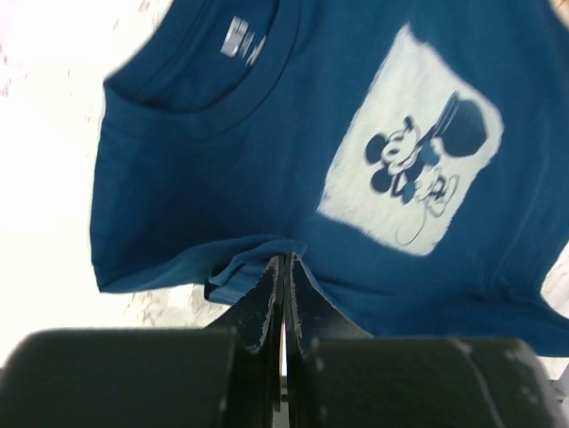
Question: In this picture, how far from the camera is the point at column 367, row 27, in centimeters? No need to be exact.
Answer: 29 centimeters.

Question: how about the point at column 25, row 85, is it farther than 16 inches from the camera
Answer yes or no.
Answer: No.

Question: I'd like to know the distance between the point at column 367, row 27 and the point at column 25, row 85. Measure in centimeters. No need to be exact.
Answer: 24 centimeters.

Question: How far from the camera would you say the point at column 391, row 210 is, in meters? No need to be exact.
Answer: 0.38 meters.

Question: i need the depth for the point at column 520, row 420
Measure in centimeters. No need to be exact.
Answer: 3 centimeters.

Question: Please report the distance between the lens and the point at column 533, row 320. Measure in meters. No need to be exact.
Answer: 0.45 meters.

